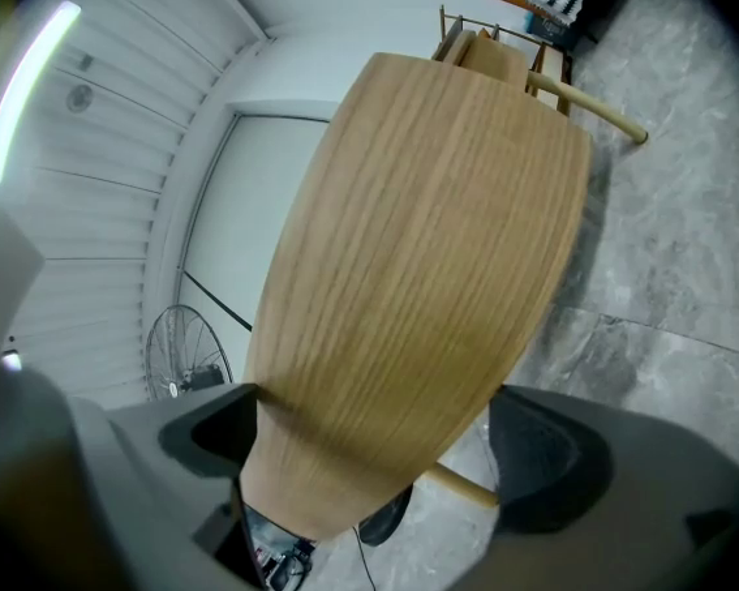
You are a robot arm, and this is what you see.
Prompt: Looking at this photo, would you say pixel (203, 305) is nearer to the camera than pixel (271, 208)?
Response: No

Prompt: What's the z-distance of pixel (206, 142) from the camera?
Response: About 1.30 m

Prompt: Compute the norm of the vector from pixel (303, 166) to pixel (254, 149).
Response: About 0.62 m

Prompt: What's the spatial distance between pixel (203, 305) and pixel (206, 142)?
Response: About 1.64 m

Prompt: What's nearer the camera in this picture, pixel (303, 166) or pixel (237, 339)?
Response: Pixel (303, 166)

